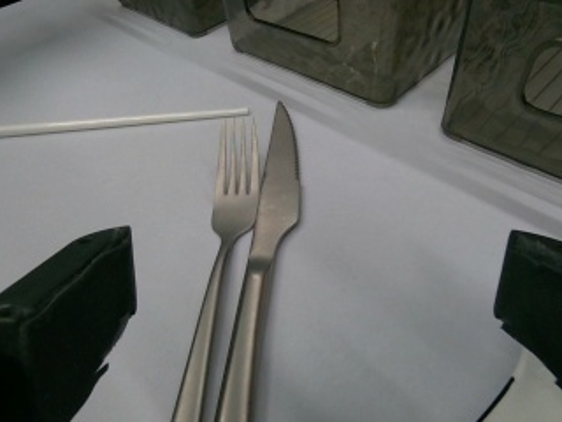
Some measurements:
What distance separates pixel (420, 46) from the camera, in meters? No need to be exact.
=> 0.22
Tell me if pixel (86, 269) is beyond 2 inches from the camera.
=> Yes
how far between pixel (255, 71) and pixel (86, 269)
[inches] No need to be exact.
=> 9
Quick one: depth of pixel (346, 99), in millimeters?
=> 238
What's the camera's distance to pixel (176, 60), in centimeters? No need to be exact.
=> 30
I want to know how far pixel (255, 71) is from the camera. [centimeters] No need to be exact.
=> 28
